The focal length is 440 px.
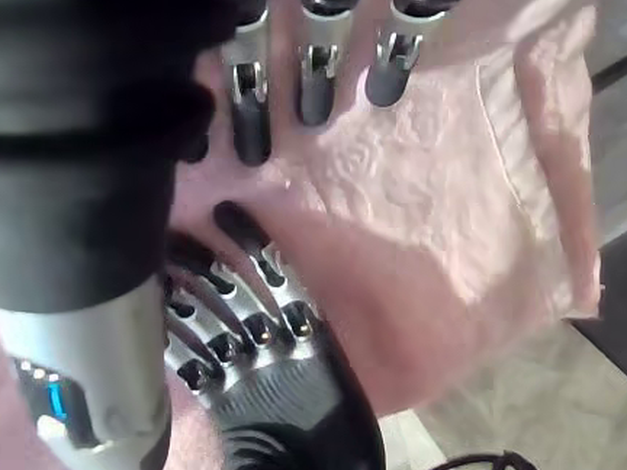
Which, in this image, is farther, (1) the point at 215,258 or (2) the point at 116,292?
(1) the point at 215,258

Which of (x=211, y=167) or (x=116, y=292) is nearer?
(x=116, y=292)

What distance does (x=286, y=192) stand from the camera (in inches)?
7.45

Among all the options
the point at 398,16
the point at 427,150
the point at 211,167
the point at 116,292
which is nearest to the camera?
the point at 116,292

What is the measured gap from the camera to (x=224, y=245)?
0.621 ft

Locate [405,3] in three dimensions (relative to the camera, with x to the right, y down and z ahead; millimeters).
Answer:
(23, -59, 113)

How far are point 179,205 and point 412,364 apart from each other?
168mm

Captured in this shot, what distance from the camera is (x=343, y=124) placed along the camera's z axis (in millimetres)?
189

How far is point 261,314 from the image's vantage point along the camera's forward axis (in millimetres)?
187

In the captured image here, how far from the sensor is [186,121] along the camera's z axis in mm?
62

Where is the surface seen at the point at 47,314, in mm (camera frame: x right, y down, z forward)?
(-38, 11, 58)

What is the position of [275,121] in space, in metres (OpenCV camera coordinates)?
(-0.015, -0.044, 0.166)

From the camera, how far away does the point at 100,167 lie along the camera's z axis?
0.172 feet

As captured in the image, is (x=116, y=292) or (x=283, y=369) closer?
(x=116, y=292)

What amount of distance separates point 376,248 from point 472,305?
0.070 m

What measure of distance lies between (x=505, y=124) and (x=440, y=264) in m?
0.074

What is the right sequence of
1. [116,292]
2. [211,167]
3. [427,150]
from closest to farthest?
[116,292]
[211,167]
[427,150]

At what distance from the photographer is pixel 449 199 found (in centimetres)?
22.0

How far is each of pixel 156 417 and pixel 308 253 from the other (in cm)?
12.6

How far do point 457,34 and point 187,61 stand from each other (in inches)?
6.27

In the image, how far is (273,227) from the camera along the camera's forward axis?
0.195 meters

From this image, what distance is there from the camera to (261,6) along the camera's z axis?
0.110 metres

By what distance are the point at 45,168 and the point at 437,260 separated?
21.1 cm
